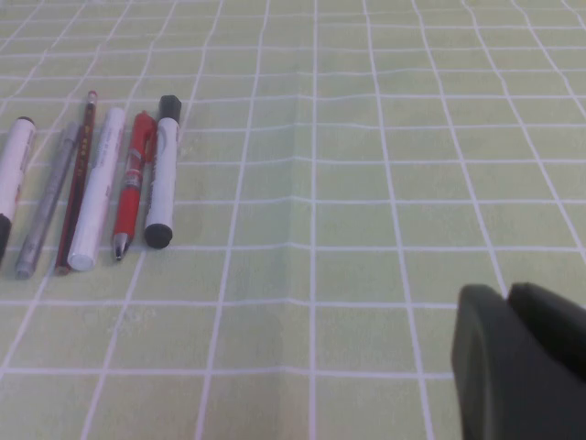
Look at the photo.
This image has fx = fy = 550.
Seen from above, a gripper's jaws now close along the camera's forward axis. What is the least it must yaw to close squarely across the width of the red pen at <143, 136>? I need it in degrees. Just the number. 87
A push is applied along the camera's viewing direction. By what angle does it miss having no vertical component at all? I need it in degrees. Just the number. 43
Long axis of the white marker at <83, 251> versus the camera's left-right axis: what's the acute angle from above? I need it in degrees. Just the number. 85
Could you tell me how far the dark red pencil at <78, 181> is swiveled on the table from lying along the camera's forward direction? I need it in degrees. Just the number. 8
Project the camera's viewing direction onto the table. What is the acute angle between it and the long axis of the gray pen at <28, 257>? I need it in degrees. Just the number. 4
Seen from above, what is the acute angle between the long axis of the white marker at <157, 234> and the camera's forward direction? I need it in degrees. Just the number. 4
